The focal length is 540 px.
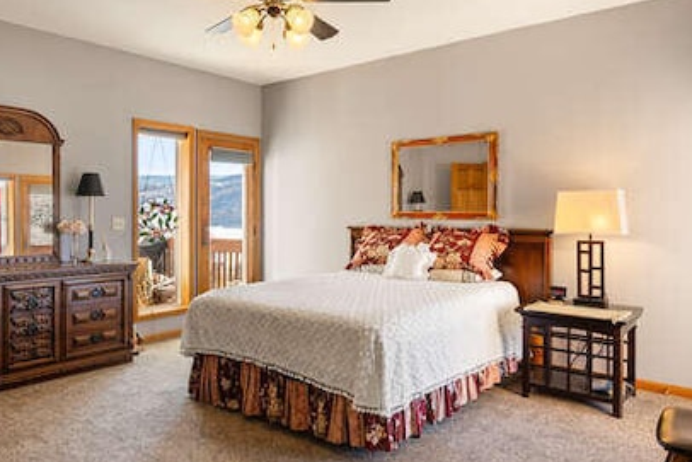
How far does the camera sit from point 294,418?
314 cm

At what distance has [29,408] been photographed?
3.51 metres

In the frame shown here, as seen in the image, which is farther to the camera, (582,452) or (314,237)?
(314,237)

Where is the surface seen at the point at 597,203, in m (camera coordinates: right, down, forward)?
(1.72, -0.19, 3.75)

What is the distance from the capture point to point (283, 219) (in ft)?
20.8

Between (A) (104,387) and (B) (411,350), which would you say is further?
(A) (104,387)

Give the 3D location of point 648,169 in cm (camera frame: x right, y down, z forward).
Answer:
(219, -45, 398)

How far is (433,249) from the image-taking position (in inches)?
182

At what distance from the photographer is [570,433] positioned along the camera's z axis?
323 centimetres

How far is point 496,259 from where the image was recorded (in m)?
4.52

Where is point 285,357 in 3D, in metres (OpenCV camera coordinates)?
(-0.36, 0.74, 3.15)

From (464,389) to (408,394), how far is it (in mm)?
806

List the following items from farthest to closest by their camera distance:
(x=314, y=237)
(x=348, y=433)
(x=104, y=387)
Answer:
(x=314, y=237) → (x=104, y=387) → (x=348, y=433)

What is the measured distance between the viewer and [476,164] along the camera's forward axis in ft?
15.8

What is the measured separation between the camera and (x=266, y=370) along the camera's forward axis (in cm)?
332

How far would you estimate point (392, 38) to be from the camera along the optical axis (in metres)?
4.77

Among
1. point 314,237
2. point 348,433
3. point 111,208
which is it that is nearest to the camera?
point 348,433

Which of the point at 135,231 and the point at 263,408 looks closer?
the point at 263,408

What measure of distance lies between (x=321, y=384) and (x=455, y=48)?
337 cm

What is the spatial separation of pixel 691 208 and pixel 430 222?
6.84ft

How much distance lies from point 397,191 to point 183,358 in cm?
256

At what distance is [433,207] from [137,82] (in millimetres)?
3128

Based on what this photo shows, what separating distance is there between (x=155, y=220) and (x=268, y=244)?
1387 millimetres
